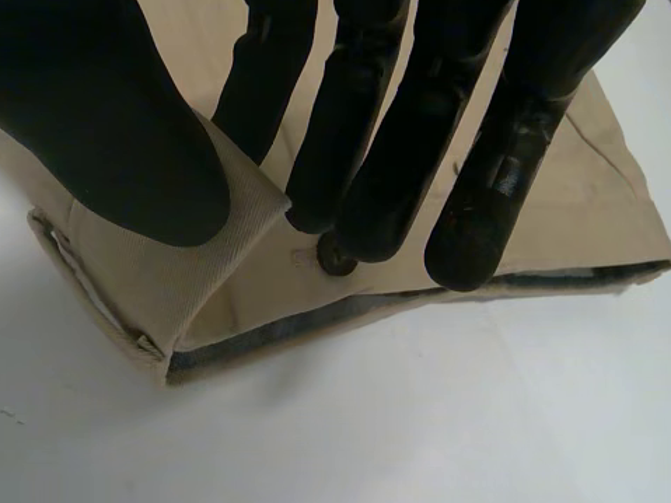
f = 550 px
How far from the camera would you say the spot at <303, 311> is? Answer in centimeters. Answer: 20.1 cm
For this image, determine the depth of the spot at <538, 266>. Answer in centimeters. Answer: 28.7 cm
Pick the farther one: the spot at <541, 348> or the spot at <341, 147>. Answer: The spot at <541, 348>
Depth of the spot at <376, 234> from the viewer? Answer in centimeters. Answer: 12.7 cm
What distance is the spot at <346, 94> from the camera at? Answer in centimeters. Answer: 14.1 cm
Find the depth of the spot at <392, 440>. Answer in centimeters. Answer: 20.5 cm
